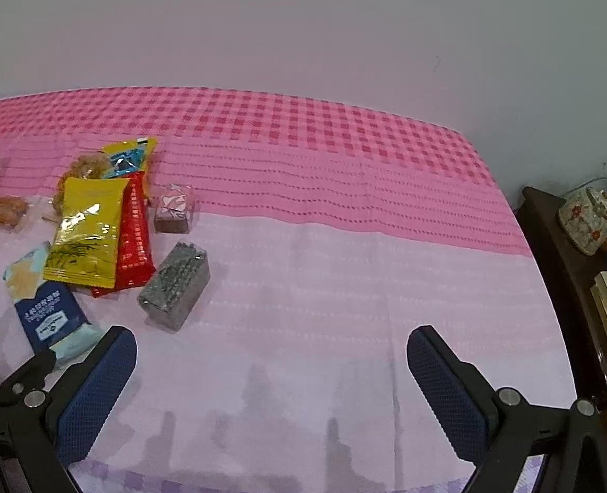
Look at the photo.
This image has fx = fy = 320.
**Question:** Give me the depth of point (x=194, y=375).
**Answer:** The distance from the camera to point (x=194, y=375) comes out to 20.9 centimetres.

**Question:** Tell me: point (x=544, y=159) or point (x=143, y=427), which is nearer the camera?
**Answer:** The nearer to the camera, of point (x=544, y=159) and point (x=143, y=427), is point (x=143, y=427).

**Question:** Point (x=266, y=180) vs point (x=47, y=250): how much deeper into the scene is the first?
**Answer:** Behind point (x=47, y=250), at a greater camera distance, sits point (x=266, y=180), by 12.3 centimetres.

